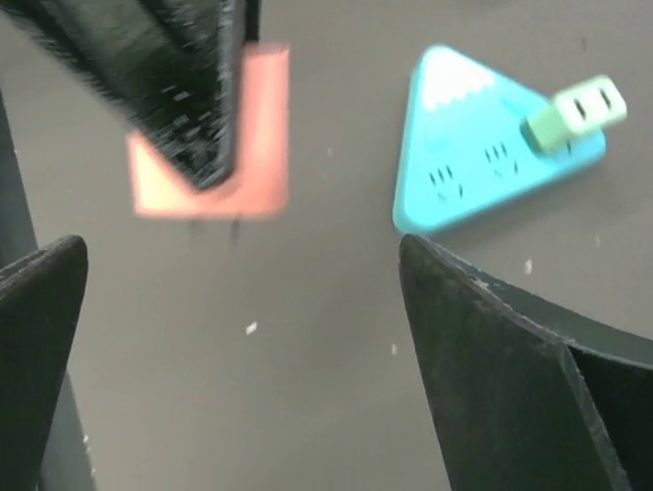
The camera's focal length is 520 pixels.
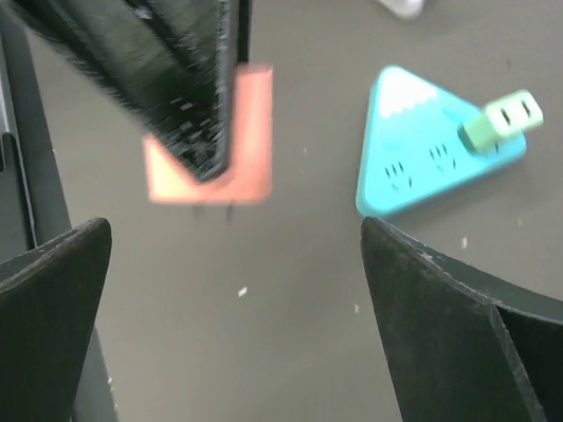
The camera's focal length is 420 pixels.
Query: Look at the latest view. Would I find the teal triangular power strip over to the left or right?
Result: Right
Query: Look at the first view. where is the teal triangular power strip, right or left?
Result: Right
